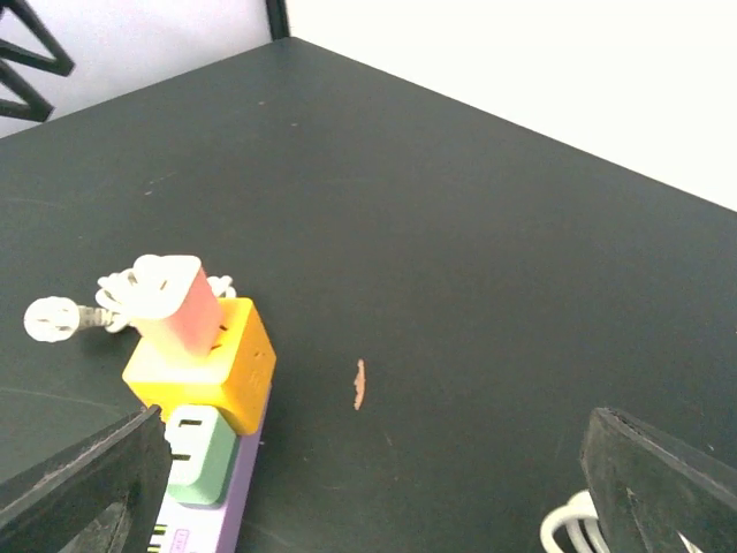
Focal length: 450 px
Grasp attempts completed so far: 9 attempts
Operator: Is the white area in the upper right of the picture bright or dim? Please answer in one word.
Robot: Bright
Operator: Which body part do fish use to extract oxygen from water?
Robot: Fish use their gills to extract oxygen from water.
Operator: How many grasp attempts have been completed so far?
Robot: 9 attempts
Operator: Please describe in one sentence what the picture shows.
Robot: The picture shows a dark tabletop with a colourful power strip carrying stacked plugs and a bundled white cord on the left, another white looped item at the lower right, and two gripper fingers at the bottom edges.
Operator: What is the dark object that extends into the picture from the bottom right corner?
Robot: A gripper finger
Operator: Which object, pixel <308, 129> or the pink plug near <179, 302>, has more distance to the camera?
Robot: pixel <308, 129>
